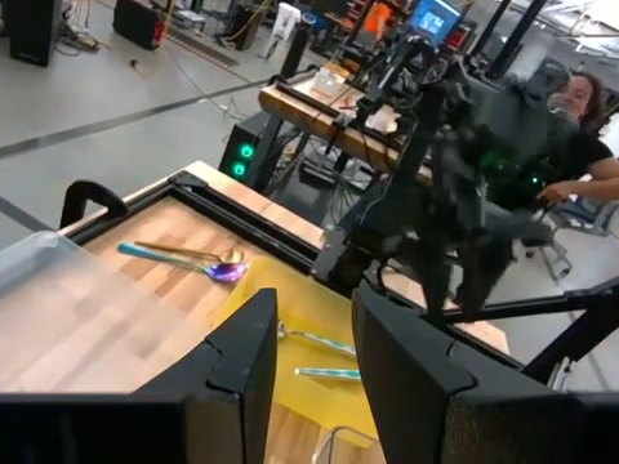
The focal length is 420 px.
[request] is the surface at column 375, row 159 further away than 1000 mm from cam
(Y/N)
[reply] Y
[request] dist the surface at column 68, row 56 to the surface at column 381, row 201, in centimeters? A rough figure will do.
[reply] about 367 cm
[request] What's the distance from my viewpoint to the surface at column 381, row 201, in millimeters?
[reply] about 684 mm
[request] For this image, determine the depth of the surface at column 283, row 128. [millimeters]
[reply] about 2019 mm
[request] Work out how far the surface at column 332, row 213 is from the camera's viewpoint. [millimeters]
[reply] about 2638 mm
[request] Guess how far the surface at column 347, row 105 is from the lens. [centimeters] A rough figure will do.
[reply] about 197 cm
